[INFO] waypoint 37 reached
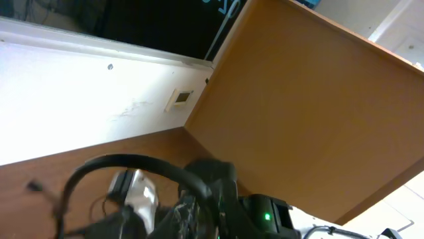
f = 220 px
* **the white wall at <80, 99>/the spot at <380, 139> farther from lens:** spot at <380, 139>
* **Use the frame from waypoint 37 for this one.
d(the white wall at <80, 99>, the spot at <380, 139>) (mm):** 1006
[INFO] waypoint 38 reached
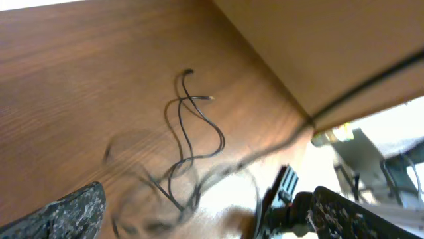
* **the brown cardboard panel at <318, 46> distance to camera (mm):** 802
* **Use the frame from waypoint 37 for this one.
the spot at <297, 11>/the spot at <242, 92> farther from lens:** spot at <242, 92>
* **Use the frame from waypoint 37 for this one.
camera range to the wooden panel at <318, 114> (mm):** 860
